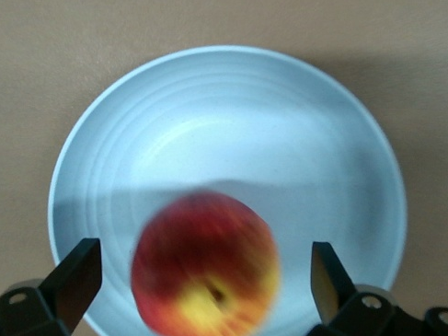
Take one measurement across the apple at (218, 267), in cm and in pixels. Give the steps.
Real span ≈ 6.9 cm
Edge pixels: (132, 267), (281, 267)
Span in the image = 281 - 132 = 149 px
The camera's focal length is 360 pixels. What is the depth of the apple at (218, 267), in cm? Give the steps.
Depth = focal length * real span / span in the image = 360 * 6.9 / 149 = 16.7 cm
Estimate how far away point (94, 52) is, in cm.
21.2
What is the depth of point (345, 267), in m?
0.21
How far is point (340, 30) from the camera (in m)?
0.21
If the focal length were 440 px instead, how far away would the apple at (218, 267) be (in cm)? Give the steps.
Depth = focal length * real span / span in the image = 440 * 6.9 / 149 = 20.4 cm
